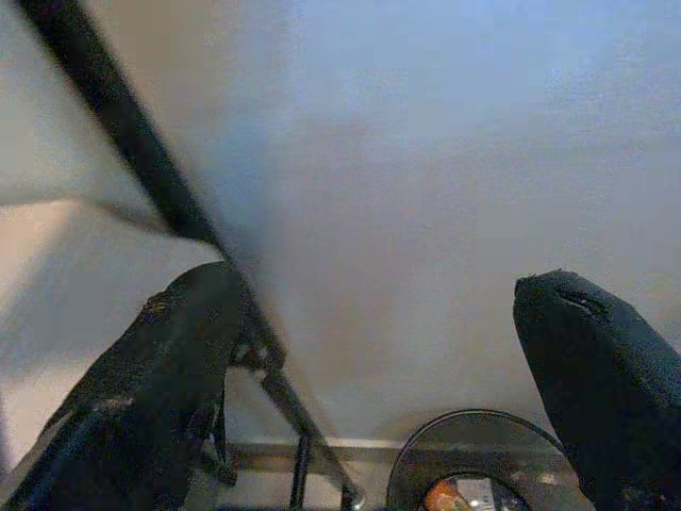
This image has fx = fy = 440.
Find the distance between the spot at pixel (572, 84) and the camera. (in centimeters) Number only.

24.2

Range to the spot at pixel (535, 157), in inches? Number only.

11.1

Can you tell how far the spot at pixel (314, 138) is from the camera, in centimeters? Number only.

28.1

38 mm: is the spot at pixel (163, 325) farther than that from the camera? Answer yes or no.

Yes.

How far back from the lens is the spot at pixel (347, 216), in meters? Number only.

0.340

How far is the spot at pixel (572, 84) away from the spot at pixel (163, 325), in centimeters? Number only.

25.2

